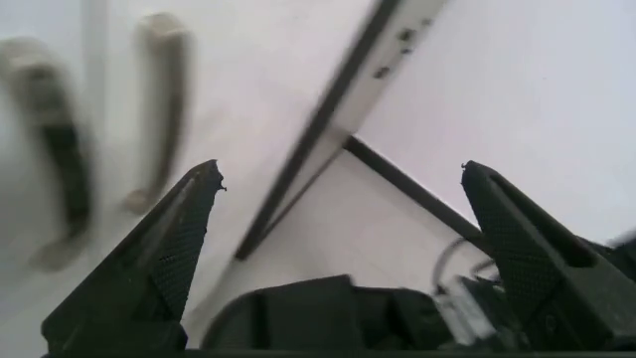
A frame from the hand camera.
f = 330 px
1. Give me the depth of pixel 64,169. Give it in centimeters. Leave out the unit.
15.2
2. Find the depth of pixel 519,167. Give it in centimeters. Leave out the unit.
130.1
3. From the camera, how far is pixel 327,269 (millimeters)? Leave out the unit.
1085
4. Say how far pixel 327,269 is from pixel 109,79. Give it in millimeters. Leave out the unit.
999
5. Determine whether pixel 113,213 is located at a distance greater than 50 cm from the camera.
No.
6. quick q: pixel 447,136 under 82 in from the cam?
Yes.
